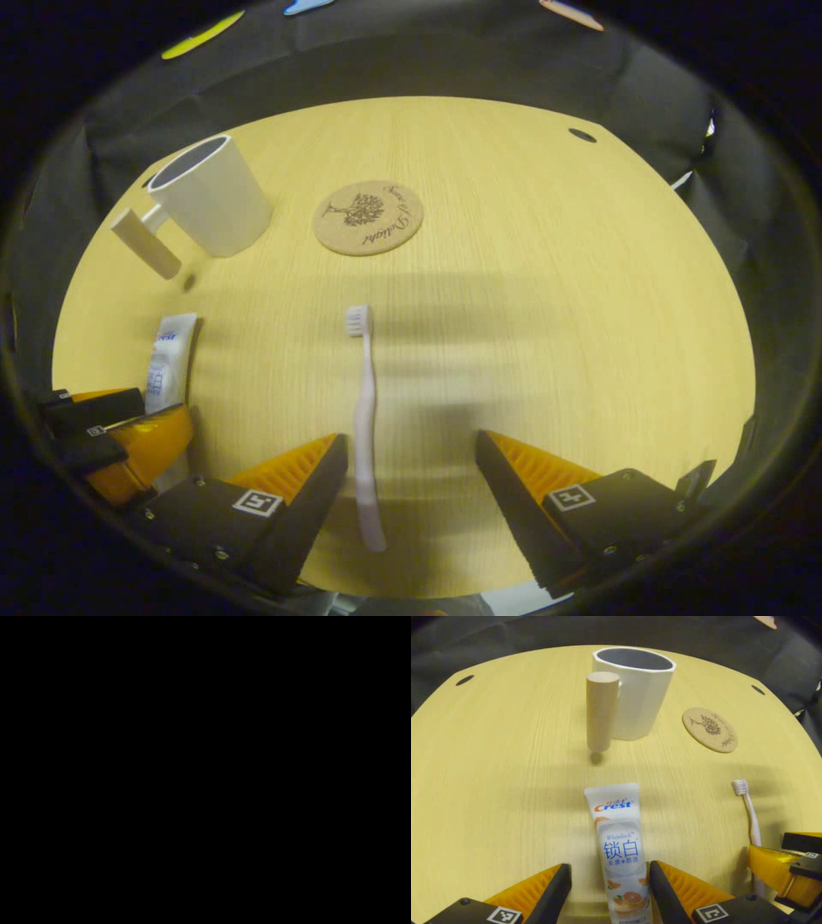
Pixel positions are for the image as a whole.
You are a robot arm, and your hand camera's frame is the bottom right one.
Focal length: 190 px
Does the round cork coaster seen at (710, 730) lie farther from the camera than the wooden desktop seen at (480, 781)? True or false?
true

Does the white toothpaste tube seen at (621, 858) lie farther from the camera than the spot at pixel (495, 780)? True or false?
false

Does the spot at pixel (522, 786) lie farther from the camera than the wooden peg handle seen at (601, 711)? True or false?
true

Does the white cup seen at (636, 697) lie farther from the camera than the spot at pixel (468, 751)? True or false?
false

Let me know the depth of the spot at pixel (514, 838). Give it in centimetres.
13.8

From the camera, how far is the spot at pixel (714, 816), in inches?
6.8

